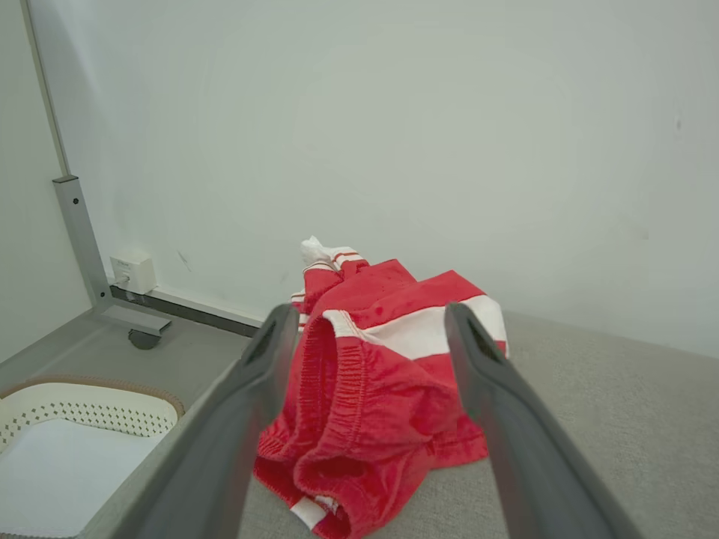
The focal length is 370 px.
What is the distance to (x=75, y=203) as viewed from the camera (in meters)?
0.726

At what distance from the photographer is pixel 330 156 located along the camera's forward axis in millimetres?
644

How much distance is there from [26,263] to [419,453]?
0.794 meters

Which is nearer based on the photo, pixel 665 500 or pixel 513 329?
pixel 665 500

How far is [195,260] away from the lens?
864mm

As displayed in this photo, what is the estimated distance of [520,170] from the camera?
0.559m

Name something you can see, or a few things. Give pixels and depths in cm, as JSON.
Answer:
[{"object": "basket", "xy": [68, 407], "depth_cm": 57.2}, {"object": "garment", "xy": [376, 382], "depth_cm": 20.2}]

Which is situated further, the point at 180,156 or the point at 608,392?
the point at 180,156

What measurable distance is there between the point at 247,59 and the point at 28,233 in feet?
1.671

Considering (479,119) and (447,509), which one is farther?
(479,119)

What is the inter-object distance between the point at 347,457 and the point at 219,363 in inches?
27.46

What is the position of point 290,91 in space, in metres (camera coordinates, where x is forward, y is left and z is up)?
(0.608, 0.116, 0.298)

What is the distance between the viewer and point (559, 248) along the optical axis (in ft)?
1.944

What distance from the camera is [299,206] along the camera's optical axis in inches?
27.95

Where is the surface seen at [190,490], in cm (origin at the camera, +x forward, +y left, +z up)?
(5.6, 2.6, -3.4)

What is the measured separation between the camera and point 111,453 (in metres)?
0.551

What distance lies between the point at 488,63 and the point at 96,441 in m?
0.809

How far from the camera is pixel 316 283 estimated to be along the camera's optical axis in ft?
1.186
